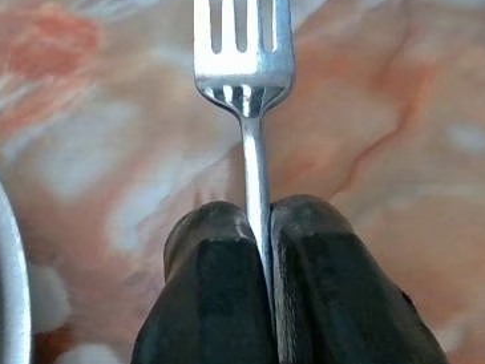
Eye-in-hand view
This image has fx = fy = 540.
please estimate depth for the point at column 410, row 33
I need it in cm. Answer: Close to 19.9 centimetres.
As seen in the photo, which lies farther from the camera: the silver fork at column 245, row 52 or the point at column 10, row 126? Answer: The farther one is the point at column 10, row 126.
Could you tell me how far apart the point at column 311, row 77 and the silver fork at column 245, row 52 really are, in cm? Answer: I get 4.9 centimetres.
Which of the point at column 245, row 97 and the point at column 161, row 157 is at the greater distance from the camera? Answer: The point at column 161, row 157 sits farther back.
